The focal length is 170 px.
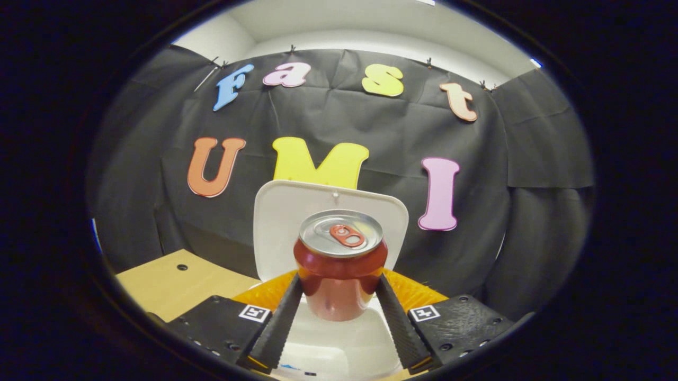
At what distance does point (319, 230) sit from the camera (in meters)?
0.105

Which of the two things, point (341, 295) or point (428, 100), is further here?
point (428, 100)

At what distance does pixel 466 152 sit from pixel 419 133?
8.81 inches

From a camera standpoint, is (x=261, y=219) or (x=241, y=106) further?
(x=241, y=106)

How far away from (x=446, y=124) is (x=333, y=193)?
670 millimetres

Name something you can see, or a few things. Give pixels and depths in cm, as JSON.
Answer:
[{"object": "pop can", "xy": [340, 274], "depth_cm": 9.0}]

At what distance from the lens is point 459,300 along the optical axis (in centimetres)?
6.2

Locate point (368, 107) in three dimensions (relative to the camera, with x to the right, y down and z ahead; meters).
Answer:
(0.109, -0.399, 0.576)

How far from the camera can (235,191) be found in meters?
0.557

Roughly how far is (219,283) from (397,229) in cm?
67.0

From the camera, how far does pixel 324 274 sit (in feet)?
0.298

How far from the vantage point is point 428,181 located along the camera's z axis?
546mm

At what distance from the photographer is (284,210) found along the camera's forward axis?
0.186m

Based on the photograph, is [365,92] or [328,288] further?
[365,92]

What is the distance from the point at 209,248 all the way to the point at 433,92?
51.21 inches

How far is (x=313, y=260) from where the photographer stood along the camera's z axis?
0.094 meters

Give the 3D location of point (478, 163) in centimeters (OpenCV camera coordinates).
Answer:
(57.3, -15.5, 52.3)

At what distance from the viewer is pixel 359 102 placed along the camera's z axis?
57.8 cm
